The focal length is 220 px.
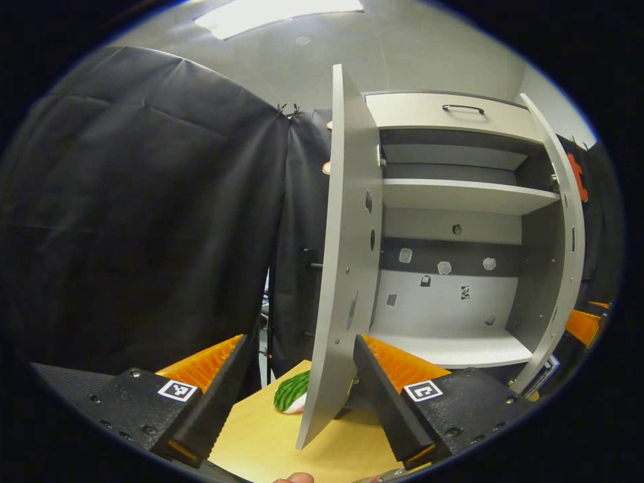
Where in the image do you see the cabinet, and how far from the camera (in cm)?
(464, 194), 42.7 cm

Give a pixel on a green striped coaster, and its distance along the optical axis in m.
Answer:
[291, 392], 0.517 m

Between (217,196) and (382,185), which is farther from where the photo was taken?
(217,196)

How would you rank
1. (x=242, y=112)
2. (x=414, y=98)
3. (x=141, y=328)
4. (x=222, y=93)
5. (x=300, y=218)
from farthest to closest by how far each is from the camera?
(x=300, y=218)
(x=242, y=112)
(x=222, y=93)
(x=414, y=98)
(x=141, y=328)

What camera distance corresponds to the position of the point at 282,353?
0.87 metres

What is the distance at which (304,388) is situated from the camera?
0.52 meters

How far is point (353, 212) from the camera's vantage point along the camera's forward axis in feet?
0.77

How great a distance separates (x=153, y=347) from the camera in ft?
1.16

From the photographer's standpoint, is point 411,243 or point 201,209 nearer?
point 201,209

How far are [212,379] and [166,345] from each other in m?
0.53

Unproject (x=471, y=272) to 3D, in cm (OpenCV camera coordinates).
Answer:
(47.0, 10.4, 54.5)

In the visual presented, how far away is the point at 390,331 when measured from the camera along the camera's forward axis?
64.0 centimetres

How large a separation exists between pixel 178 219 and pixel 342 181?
1.508ft

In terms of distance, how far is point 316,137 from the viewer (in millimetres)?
861

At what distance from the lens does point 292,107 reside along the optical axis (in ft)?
3.04

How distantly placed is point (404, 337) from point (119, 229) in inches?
32.34

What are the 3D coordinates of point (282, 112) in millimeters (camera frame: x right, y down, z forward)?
(-171, -707, 846)

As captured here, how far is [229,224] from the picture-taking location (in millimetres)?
619

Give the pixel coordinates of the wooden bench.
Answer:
[270, 443]

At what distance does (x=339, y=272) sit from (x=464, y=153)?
1.944ft
